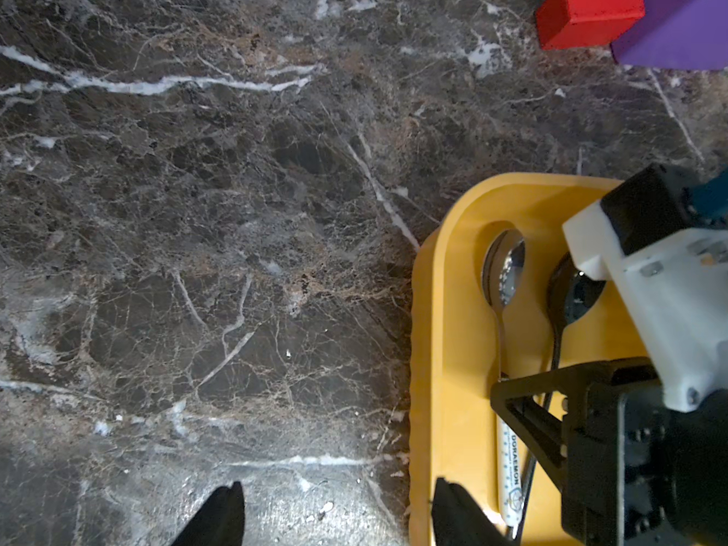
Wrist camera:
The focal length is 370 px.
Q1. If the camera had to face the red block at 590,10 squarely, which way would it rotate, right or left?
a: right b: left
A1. a

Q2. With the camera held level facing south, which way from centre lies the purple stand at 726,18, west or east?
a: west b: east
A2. a

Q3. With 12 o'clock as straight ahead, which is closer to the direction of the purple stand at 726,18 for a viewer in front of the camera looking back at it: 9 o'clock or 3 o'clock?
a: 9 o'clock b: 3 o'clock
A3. a

